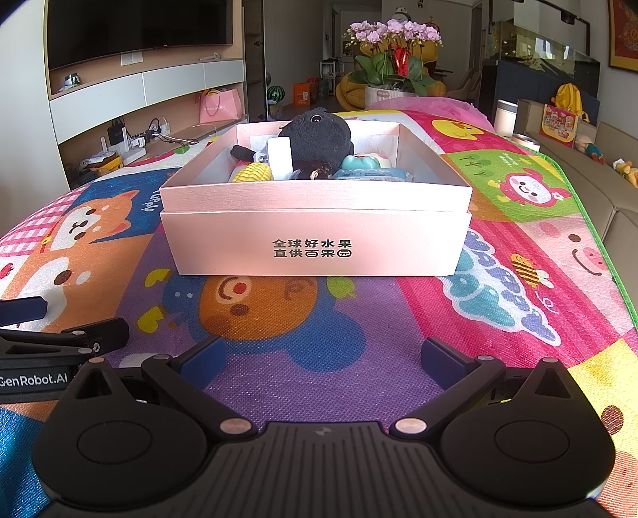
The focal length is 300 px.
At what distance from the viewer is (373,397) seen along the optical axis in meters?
0.13

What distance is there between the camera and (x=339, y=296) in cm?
18.3

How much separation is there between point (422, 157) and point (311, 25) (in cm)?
508.6

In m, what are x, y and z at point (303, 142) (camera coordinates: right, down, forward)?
(-0.018, -0.113, 0.250)

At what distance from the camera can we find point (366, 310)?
0.568ft

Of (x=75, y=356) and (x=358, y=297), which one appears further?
(x=358, y=297)

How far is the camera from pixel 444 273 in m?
0.19

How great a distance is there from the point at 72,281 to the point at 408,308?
269 mm

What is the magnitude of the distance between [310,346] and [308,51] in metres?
5.02

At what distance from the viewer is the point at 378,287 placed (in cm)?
18.9

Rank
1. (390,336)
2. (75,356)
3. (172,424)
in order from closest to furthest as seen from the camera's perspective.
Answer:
(172,424) < (75,356) < (390,336)

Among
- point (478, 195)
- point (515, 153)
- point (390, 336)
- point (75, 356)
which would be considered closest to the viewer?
point (75, 356)

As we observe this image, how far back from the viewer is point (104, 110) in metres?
0.91

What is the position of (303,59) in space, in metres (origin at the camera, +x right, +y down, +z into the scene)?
(-0.308, -3.180, 3.722)

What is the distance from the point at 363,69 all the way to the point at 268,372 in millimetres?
1275

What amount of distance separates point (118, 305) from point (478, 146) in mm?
544

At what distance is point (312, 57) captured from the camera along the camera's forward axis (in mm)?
4029

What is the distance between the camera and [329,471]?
4.3 centimetres

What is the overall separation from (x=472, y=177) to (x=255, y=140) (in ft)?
0.99

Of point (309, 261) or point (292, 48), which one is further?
point (292, 48)

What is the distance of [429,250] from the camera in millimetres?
179

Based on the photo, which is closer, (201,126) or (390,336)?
(390,336)

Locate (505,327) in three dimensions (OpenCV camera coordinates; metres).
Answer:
(0.114, 0.037, 0.159)
